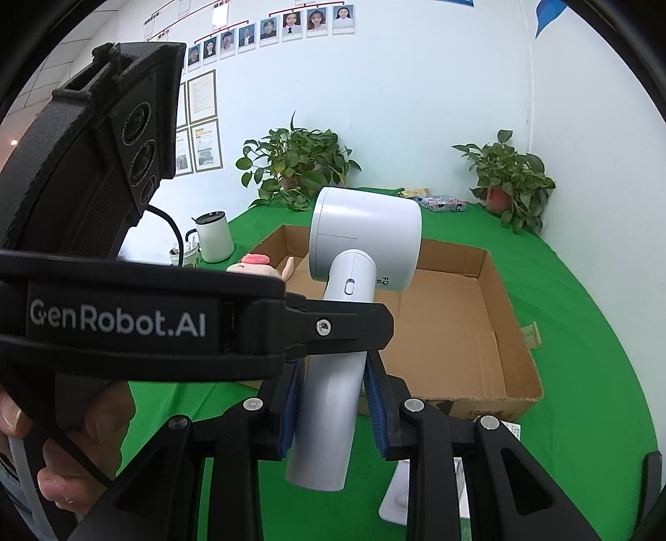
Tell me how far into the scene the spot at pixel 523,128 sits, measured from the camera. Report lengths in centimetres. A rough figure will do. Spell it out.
Eighty-two centimetres.
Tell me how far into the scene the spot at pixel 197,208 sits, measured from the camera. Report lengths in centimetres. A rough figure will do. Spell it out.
One hundred sixty-two centimetres.
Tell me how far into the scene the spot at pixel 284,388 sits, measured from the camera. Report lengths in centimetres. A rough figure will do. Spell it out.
Nine centimetres.
